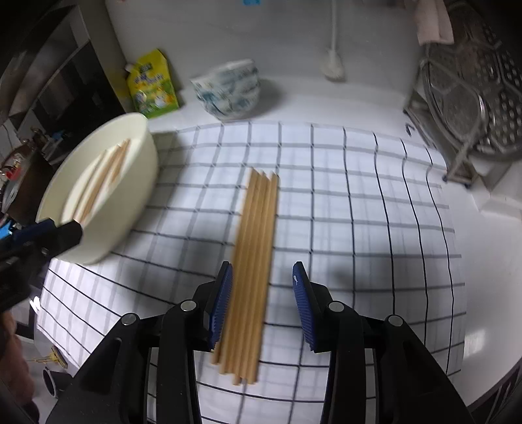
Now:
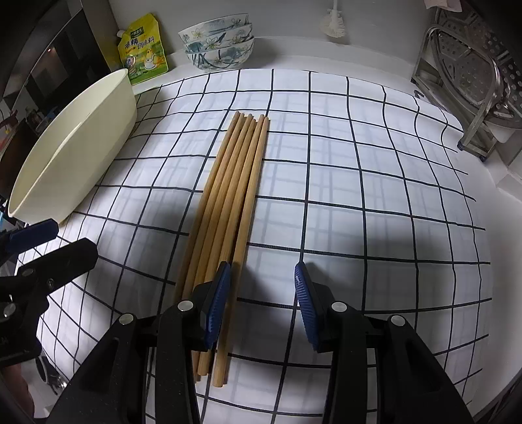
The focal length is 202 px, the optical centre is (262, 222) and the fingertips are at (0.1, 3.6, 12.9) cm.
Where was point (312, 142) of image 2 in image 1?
[315, 196]
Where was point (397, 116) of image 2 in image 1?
[387, 162]
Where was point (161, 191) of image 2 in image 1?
[196, 243]
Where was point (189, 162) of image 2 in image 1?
[216, 217]
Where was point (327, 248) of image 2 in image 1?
[326, 283]
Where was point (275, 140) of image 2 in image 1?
[285, 196]
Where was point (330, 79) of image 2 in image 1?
[330, 131]
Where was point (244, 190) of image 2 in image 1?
[263, 243]
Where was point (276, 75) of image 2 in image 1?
[283, 129]
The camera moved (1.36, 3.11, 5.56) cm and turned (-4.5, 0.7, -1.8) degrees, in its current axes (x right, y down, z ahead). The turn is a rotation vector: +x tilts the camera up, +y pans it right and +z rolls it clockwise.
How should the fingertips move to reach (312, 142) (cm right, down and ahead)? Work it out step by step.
Same point in image 1: (315, 196)
Lens distortion: too large to triangulate
Depth by eye ~ 17.9 cm
Right of the camera ~ 4.8 cm
Down from the camera ~ -7.8 cm
From the fingertips = (right, down, depth) - fingertips = (4.8, -7.8, 17.9) - (0.1, 3.6, 12.9) = (4.7, -11.4, 5.0) cm
Between the fingers? no
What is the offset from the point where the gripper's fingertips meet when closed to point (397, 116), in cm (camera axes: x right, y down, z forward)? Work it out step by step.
Same point in image 1: (387, 162)
Lens distortion: too large to triangulate
Depth by eye ~ 18.2 cm
Right of the camera ~ 16.8 cm
Down from the camera ~ -13.3 cm
From the fingertips = (right, down, depth) - fingertips = (16.8, -13.3, 18.2) - (0.1, 3.6, 12.9) = (16.7, -16.9, 5.3) cm
Between the fingers? no
